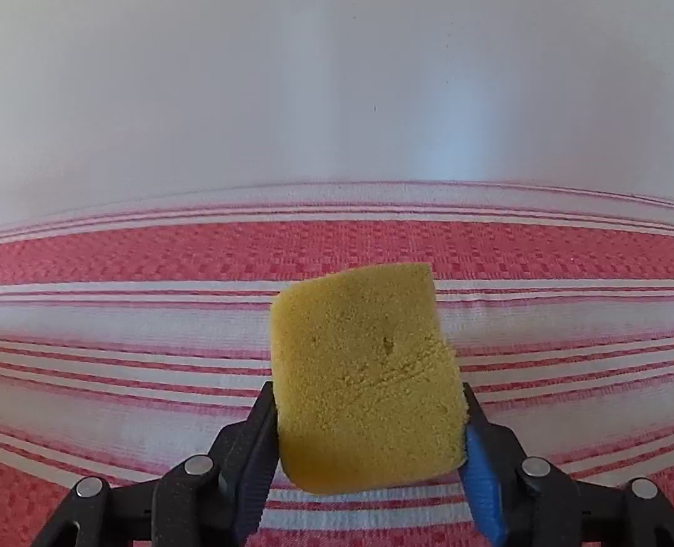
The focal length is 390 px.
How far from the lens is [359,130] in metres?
0.23

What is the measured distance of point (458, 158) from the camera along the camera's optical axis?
24.6cm

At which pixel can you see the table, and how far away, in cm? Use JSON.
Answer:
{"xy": [110, 262], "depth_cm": 21.3}

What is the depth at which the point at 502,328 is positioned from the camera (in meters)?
0.17

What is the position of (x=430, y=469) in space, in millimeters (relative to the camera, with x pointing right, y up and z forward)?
(23, -49, 85)

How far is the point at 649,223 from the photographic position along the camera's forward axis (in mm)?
231

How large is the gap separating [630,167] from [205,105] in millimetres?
328

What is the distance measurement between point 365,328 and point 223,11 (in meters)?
0.18

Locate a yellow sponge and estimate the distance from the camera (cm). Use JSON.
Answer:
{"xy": [364, 381], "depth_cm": 9.7}

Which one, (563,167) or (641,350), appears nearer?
(641,350)

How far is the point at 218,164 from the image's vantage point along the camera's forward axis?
236 millimetres

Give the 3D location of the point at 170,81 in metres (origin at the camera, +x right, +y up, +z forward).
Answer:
(-0.098, 0.113, 0.192)

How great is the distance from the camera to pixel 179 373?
155mm

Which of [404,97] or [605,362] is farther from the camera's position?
[404,97]

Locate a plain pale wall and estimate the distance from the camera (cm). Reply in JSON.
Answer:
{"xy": [361, 49], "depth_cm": 19.2}

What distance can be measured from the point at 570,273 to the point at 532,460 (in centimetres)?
15.7

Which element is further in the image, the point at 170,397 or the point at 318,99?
the point at 318,99

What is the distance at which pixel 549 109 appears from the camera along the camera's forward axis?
21.9cm

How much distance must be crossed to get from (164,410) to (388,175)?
19.5 centimetres

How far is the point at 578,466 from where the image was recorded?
114mm
